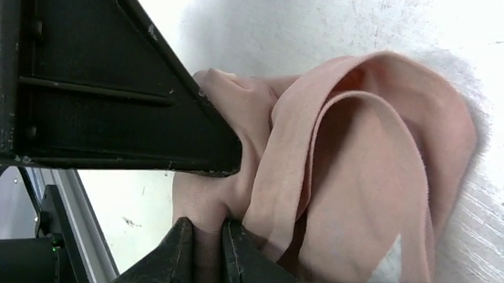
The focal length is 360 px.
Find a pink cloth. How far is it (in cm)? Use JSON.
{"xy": [359, 145], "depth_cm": 10.2}
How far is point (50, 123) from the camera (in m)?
0.107
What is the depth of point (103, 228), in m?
0.286
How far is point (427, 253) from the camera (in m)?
0.090
